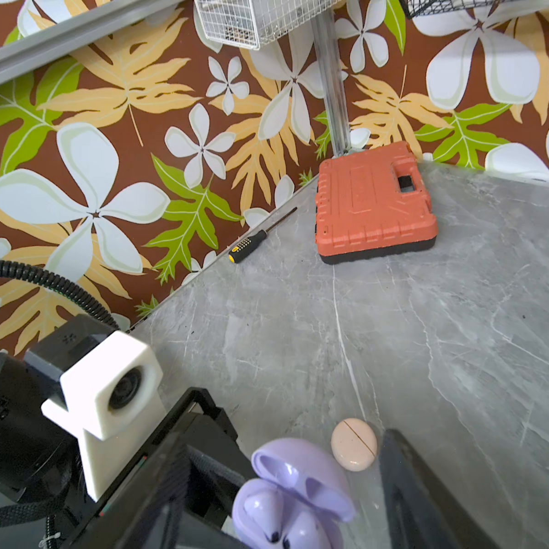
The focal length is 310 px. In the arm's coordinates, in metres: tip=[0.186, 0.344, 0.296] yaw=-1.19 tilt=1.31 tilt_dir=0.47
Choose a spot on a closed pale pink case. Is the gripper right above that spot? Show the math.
Closed pale pink case: at (354, 444)
Going straight down, the gripper lands at: (319, 499)
Gap right in the picture ≈ -0.001 m
Gap up in the picture ≈ 0.096 m
Picture right, in the arm's axes = (cos(yaw), sin(yaw)) = (cos(-1.19), sin(-1.19)) = (0.372, -0.928)
Picture up, in the arm's axes = (-sin(yaw), cos(yaw)) = (0.928, 0.372)
Move = gap right · picture right + gap up · picture up = -0.001 · (0.372, -0.928) + 0.096 · (0.928, 0.372) = (0.089, 0.037) m
Goal = tip + move = (0.186, 0.344) + (0.089, 0.037) = (0.275, 0.381) m
Length of the move = √(0.089² + 0.037²) = 0.096 m
Lined up (within 0.02 m)? 0.096 ≥ 0.02, so no
